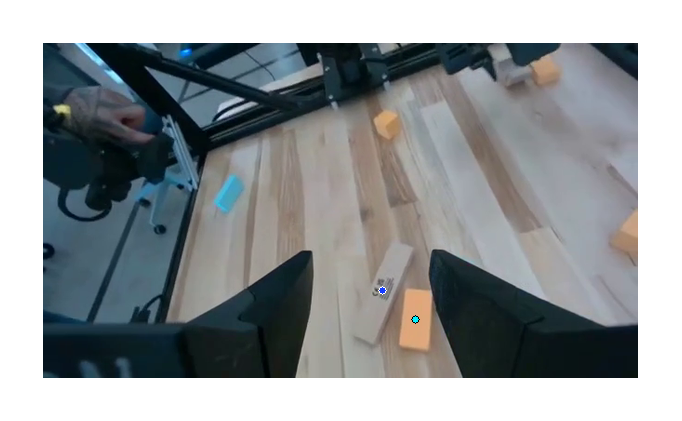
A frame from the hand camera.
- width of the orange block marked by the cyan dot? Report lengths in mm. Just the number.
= 31
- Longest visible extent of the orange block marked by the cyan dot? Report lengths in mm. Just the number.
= 62
